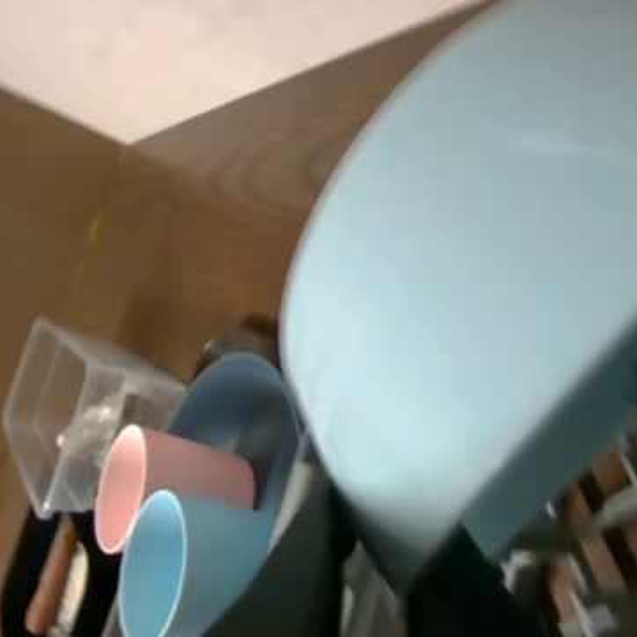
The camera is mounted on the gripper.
1. From the fingertips, how far forward (along the gripper axis) is the pink cup at pixel column 156, row 460? Answer in inches. Tell me briefly.
I'd say 7.9 inches.
2. Where's the pink cup at pixel column 156, row 460 relative to the claw, left or right? Tell me briefly.
From what I can see, left.
